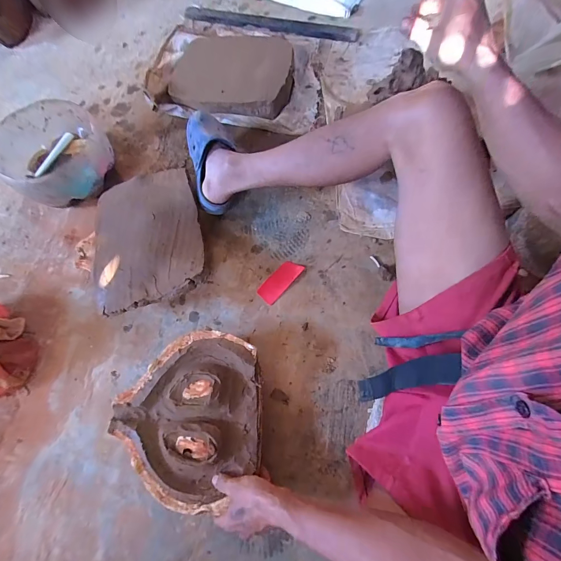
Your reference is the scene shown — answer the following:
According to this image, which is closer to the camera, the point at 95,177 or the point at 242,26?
the point at 95,177

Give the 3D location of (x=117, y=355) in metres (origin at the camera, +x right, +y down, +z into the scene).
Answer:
(-0.332, 0.153, 0.619)

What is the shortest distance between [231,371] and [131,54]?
3.398 ft

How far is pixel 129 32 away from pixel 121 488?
124.8 cm

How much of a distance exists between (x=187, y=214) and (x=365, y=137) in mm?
382

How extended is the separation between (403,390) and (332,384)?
16.3 centimetres

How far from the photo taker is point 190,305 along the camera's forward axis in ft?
2.115

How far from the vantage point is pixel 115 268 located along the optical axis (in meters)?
0.604

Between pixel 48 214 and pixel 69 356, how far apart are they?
364 mm

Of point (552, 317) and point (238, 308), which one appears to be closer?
point (552, 317)

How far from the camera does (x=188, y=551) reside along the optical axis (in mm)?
491

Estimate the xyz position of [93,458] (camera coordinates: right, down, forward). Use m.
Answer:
(-0.338, 0.322, 0.547)

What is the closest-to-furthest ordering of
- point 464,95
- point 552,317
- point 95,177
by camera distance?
point 552,317 → point 464,95 → point 95,177

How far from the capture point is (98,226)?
64.1 cm

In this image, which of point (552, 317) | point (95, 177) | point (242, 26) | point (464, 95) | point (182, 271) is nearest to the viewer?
point (552, 317)

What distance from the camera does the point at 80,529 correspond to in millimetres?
508

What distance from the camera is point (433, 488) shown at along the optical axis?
14.39 inches

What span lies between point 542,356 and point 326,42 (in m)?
0.996

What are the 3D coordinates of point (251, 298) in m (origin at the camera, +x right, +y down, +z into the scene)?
(-0.063, 0.038, 0.647)

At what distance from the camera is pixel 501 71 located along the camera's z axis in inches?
14.50

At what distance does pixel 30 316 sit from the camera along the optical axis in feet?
2.135

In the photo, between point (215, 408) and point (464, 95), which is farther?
point (215, 408)

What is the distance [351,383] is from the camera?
1.882 ft
